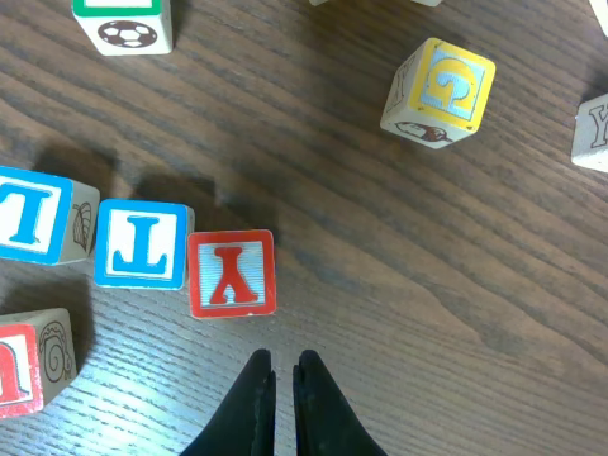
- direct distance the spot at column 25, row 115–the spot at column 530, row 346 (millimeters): 243
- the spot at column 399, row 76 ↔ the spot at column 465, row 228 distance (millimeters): 74
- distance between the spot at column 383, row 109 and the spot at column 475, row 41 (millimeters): 56
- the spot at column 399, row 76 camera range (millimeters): 179
